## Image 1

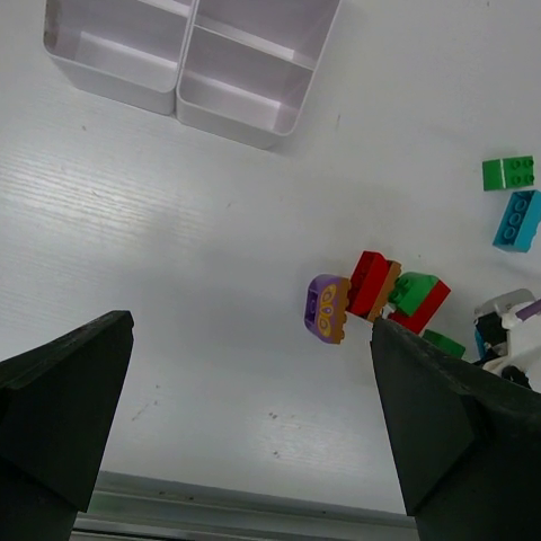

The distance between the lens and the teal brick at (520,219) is 46 centimetres.
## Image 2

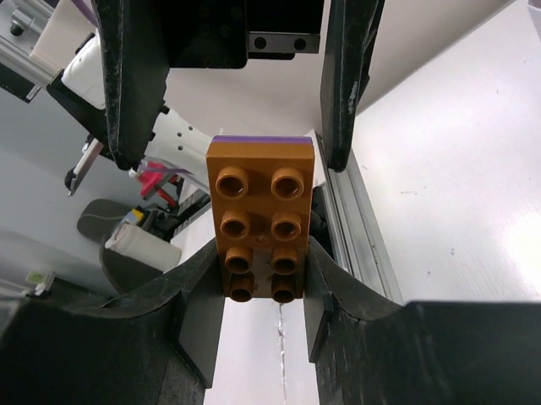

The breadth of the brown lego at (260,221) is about 3 centimetres.
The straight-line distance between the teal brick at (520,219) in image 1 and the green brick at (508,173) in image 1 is 5 centimetres.
